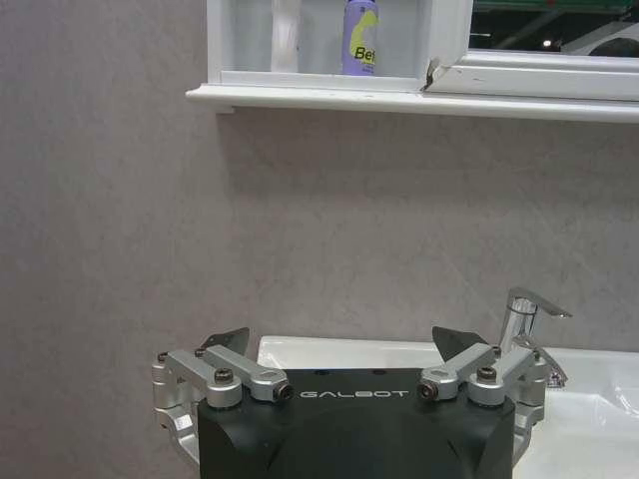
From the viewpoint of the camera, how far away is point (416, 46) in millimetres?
549

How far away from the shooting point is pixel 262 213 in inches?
24.68

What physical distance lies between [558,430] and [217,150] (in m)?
0.66

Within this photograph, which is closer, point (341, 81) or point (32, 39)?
point (341, 81)

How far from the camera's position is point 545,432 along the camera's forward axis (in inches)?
22.16

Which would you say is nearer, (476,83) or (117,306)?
(476,83)

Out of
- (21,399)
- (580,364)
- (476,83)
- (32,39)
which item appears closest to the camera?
(476,83)

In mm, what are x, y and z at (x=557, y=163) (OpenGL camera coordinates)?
(365, 124, -600)

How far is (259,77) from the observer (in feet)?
1.63

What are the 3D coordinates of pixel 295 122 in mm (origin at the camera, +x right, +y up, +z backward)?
(-40, 185, -596)

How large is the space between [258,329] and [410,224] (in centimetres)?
31.2

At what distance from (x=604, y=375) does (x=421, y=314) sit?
12.46 inches

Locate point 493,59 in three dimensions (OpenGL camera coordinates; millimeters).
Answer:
(208, 222, -469)

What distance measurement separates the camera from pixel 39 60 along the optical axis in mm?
589

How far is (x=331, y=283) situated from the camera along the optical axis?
64.9cm

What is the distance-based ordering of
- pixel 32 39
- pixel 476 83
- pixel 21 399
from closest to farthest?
pixel 476 83, pixel 32 39, pixel 21 399

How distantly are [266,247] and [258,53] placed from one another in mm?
295

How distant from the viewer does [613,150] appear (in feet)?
1.95

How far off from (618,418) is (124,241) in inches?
32.73

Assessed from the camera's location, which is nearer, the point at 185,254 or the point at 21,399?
the point at 185,254

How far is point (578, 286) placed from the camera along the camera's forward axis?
64.2 cm

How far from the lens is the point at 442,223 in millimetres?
623

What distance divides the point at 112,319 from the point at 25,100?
0.38 metres
